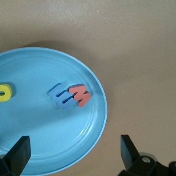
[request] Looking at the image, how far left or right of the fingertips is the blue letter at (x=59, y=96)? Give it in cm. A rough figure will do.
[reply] left by 3
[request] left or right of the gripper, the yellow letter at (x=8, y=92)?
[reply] left
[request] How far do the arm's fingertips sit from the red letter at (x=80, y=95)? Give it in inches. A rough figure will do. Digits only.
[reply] 3
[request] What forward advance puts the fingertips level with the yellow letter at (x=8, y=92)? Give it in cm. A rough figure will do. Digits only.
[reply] 4
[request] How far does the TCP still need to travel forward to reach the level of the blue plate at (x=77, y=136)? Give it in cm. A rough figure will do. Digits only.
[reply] 9
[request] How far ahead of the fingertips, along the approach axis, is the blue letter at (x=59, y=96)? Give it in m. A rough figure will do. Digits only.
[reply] 0.06
